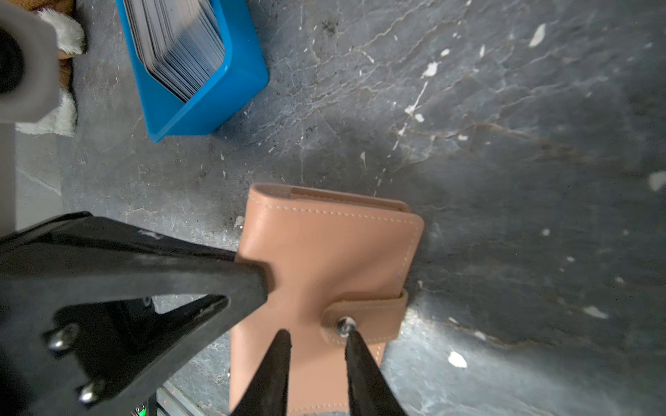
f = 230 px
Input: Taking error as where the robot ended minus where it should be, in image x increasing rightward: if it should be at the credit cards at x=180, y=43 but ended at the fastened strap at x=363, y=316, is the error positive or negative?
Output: Positive.
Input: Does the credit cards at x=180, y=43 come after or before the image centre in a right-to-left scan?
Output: After.
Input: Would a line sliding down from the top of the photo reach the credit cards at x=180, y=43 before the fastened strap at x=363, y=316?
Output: Yes.
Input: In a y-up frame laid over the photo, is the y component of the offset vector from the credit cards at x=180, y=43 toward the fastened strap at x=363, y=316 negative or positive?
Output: Negative.
